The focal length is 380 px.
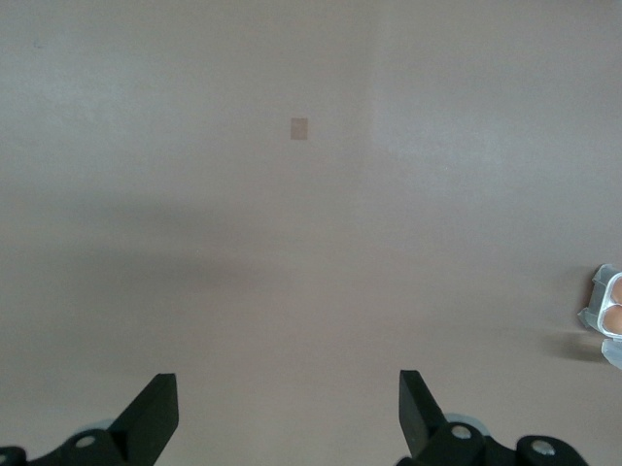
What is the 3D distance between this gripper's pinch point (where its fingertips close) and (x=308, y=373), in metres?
0.459

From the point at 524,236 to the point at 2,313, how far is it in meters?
0.805

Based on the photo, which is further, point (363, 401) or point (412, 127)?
point (363, 401)

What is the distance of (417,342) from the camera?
0.589 metres

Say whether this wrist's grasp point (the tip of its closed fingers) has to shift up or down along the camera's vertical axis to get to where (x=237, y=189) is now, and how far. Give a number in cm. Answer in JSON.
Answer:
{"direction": "up", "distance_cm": 13.1}

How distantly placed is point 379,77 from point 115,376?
1.994 ft

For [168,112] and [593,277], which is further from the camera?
[593,277]

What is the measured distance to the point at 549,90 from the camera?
52.6 centimetres

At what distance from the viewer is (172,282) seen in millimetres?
569

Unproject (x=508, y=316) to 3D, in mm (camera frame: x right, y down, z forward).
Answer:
(303, 124, 583)

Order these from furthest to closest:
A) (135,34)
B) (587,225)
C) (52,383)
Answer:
(52,383)
(587,225)
(135,34)

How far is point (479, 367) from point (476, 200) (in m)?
0.267

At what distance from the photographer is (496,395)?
60.6 centimetres

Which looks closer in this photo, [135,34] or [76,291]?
[135,34]

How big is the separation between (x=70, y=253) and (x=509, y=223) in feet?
2.161

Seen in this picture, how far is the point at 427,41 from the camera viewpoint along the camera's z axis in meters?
0.513

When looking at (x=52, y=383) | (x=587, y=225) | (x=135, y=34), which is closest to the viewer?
(x=135, y=34)

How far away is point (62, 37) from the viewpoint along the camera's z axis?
1.673 ft

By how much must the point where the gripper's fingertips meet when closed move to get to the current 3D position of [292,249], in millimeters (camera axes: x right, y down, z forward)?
(-23, -45, 397)

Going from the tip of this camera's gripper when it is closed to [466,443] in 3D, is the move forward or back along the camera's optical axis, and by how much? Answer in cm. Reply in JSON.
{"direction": "back", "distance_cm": 6.5}

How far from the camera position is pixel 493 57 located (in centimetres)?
51.8

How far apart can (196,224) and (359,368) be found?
33.6 cm

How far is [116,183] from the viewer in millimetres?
543

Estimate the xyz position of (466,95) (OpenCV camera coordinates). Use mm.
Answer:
(215, -200, 526)

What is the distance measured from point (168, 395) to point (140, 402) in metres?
0.024

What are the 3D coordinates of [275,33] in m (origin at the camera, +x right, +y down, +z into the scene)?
(-0.053, -0.278, 0.510)

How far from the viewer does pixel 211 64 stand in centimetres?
51.6
